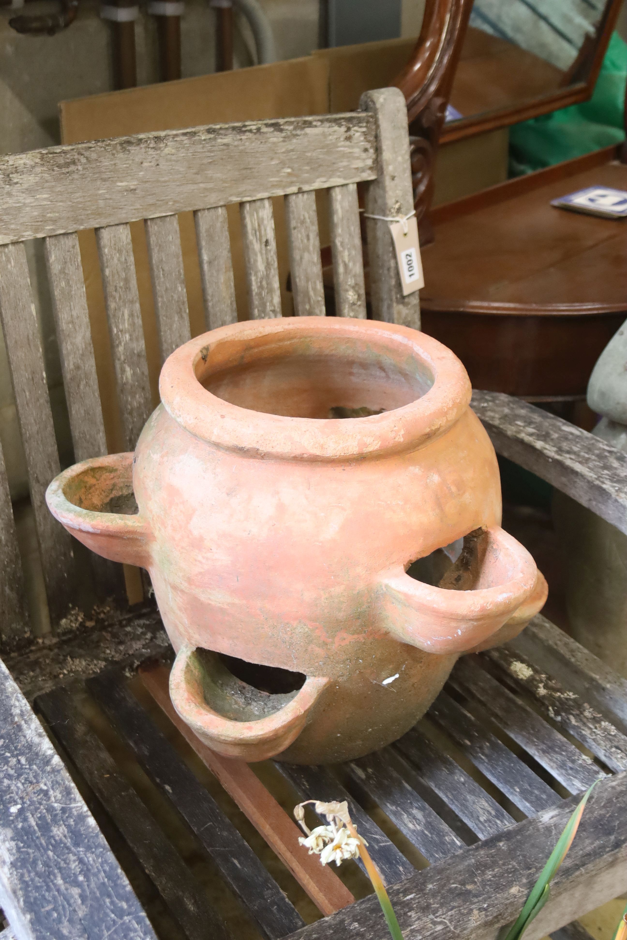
I need the length of the pot opening seen at <314, 375>.
=> 0.23 m
Test: the terracotta planter width greater than 0.8 m?
=> no
Actual length of the pot rim, please.
=> 0.26 m
What's the end-to-end length of the vertical bench slat seen at <78, 373>?
=> 0.36 m
